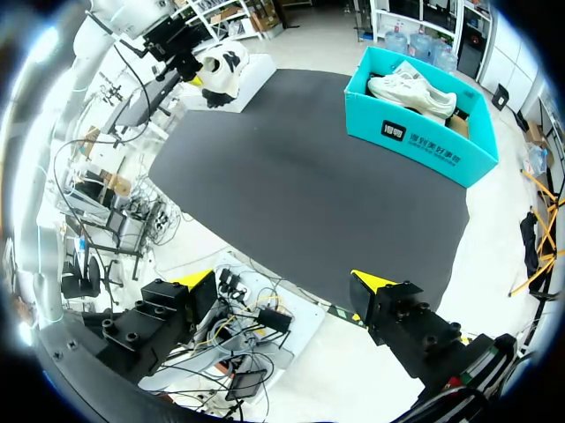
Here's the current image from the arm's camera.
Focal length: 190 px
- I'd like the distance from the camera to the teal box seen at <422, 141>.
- 32.1 cm
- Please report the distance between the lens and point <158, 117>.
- 242.1 cm
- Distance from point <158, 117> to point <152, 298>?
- 354.7 cm
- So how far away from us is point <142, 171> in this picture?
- 210.5 cm
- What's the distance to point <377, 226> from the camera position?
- 38.9 cm
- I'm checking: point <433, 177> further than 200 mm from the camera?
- yep
